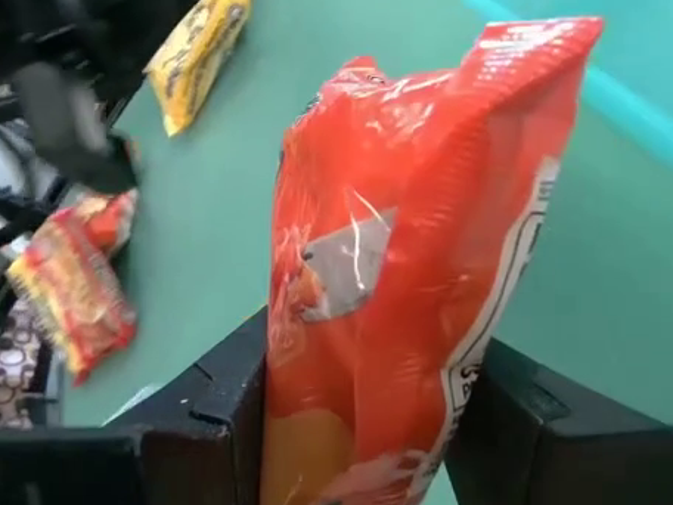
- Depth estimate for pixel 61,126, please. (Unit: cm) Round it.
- The camera is 16 cm from pixel 61,126.
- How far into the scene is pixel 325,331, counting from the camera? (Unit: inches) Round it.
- The camera is 3 in from pixel 325,331.
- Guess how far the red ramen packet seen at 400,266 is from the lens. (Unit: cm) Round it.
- That's 6 cm.
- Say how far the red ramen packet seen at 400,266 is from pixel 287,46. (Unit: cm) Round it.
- Estimated: 37 cm.
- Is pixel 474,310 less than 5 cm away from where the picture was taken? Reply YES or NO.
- NO
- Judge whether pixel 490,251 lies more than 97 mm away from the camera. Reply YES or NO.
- NO
